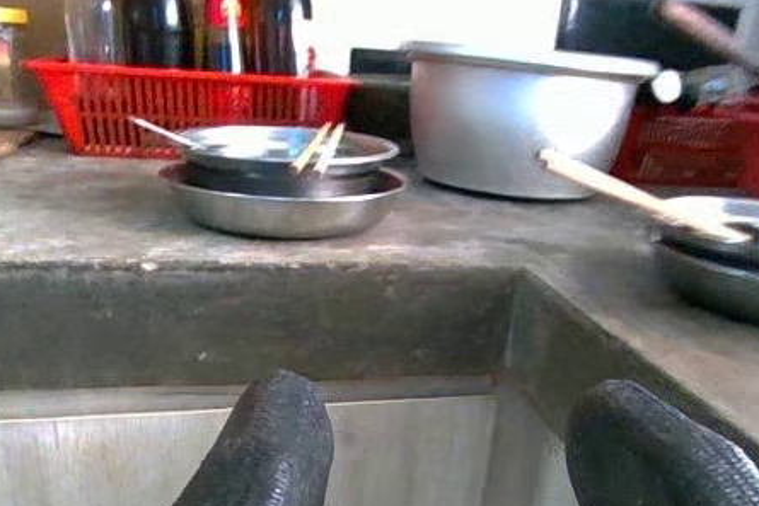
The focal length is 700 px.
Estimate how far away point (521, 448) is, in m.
0.469
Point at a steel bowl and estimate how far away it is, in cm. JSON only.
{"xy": [256, 215], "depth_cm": 42.6}
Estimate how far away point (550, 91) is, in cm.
57.6
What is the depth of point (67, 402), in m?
0.408
